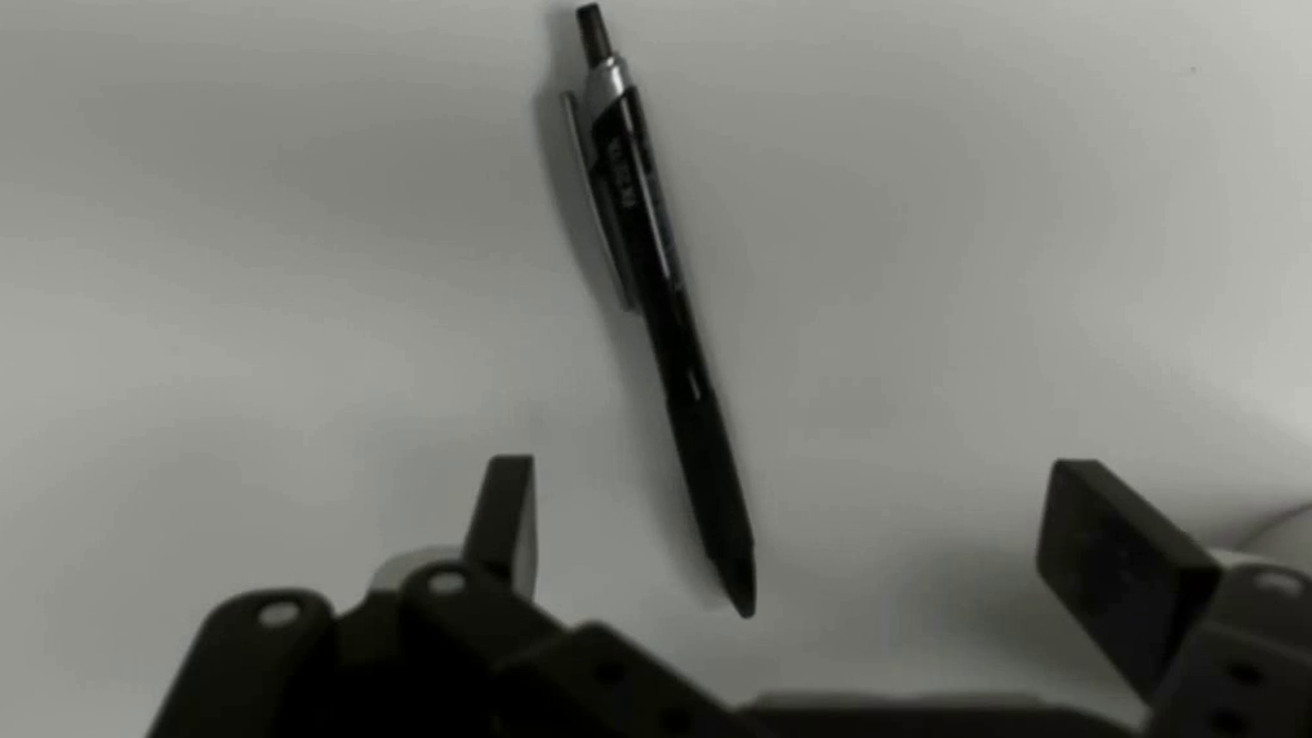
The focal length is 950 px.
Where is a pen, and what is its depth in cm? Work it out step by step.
Position in the image: (676, 338)
Endpoints: (577, 8), (735, 608)
Apparent span = √((735 - 577)² + (608 - 8)²) = 620 px
True span ≈ 13.9 cm
Depth = focal length × true span / apparent span = 950 × 13.9 / 620 = 21.3 cm
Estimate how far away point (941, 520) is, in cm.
22.5
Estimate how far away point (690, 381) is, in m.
0.206
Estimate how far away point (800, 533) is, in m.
0.227
